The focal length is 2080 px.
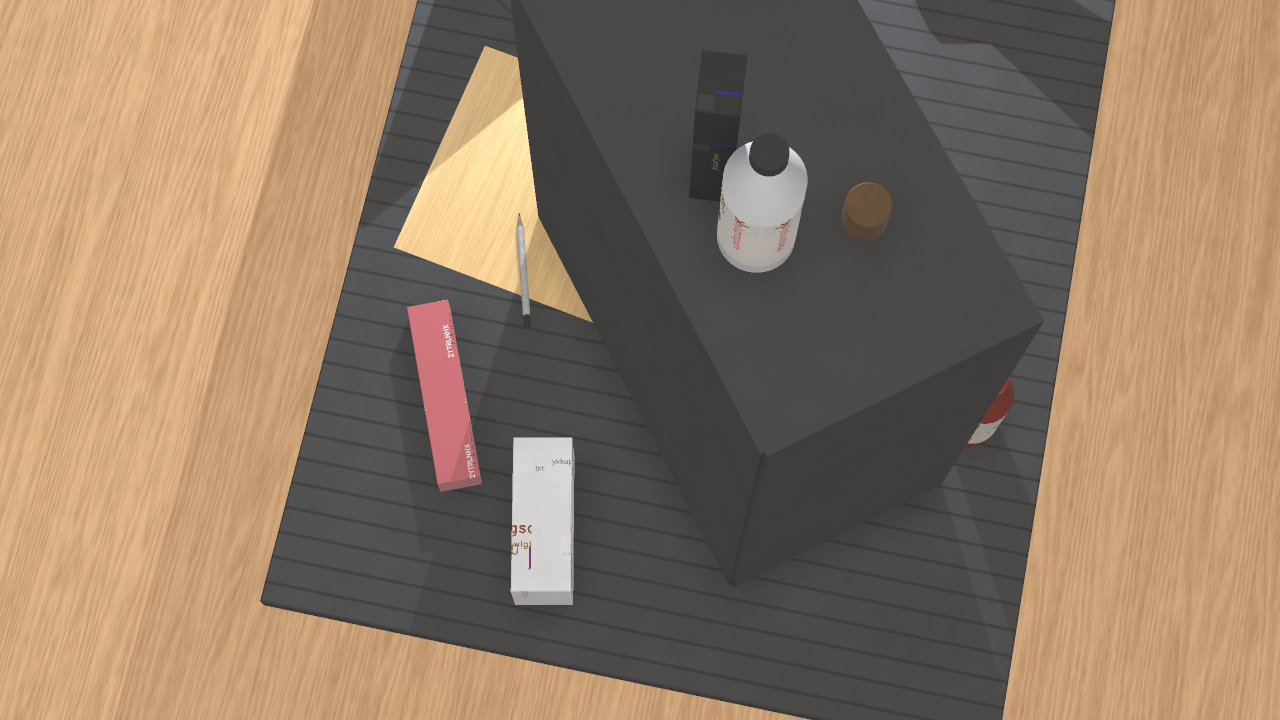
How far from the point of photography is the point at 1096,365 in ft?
10.29

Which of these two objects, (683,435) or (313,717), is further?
(313,717)

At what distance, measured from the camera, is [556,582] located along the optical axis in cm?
217.7

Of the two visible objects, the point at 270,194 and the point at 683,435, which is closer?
the point at 683,435

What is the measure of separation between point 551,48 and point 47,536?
5.220 feet

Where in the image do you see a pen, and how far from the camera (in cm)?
(523, 273), 235.6 cm

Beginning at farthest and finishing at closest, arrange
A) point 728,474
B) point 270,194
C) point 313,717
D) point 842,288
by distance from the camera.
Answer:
point 270,194 > point 313,717 > point 728,474 > point 842,288

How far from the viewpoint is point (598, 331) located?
7.670ft

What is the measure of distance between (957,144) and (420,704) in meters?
1.17

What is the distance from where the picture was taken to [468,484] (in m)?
2.29

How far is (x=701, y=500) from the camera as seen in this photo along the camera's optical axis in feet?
7.09

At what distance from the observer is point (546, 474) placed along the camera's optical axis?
2210mm

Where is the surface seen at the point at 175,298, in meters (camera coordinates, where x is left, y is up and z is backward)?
(0.707, 0.094, -3.164)

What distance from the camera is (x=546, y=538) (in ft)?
7.19

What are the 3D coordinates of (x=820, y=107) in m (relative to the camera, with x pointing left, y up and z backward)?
(-0.154, 0.215, -1.773)

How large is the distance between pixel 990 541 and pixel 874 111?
2.226 ft

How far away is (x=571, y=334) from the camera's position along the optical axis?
2345 millimetres

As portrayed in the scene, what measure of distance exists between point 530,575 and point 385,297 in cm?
38.7
